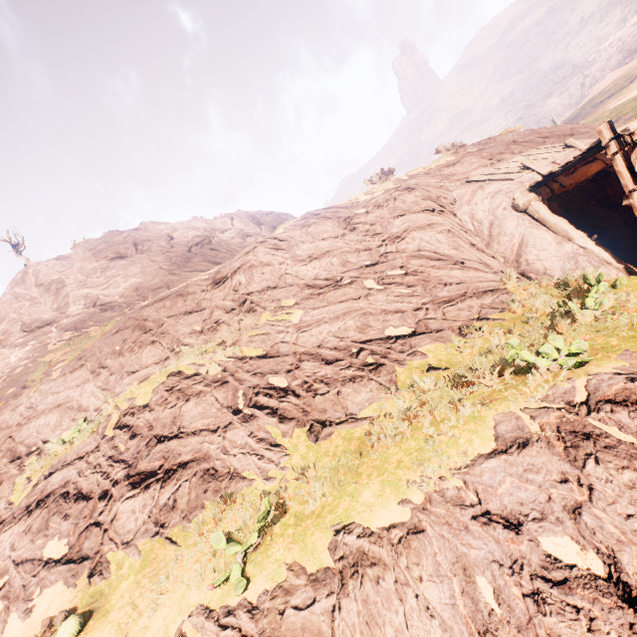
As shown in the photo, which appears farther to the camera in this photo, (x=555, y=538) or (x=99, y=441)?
(x=99, y=441)

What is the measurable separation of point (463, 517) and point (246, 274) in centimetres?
934

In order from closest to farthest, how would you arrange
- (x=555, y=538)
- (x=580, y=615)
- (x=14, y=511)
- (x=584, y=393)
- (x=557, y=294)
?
(x=580, y=615) → (x=555, y=538) → (x=584, y=393) → (x=557, y=294) → (x=14, y=511)

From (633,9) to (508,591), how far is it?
419ft

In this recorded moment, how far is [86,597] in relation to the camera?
4.09 m

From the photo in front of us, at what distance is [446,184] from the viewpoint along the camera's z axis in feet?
38.2

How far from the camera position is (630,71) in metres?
56.7

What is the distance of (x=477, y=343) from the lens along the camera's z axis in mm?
5285

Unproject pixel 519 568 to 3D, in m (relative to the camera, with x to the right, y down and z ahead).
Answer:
(1.61, 2.01, 2.56)

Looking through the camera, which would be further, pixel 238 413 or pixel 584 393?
pixel 238 413

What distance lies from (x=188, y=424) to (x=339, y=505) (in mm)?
3667

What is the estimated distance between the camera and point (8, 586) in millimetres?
4781

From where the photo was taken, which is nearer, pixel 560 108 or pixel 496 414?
pixel 496 414

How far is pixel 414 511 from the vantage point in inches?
119

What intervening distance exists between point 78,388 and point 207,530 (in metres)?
8.63

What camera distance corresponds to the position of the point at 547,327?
16.0ft

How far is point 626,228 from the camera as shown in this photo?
1169 centimetres

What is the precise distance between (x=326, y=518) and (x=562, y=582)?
78.2 inches

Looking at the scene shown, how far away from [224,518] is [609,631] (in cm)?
395

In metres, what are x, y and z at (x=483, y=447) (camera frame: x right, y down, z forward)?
(1.69, 1.32, 3.27)

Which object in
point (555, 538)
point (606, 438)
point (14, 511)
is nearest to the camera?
point (555, 538)

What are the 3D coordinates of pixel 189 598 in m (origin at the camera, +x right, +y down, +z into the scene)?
(-1.34, 2.91, 3.31)

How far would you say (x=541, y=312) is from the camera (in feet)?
18.0
